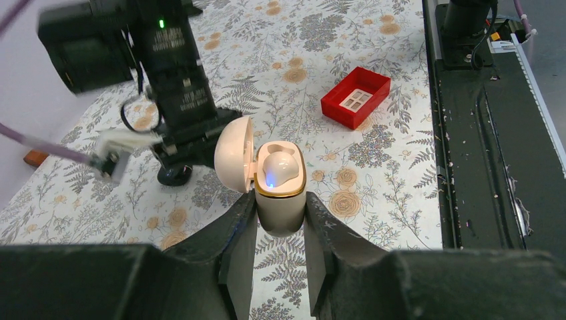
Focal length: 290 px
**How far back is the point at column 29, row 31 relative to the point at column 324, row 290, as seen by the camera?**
47.1cm

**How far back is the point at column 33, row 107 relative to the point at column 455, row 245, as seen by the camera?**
24.2cm

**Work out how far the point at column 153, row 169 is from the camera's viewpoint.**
48.5cm

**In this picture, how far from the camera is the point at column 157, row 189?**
45.7cm

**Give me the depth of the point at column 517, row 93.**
41.5cm

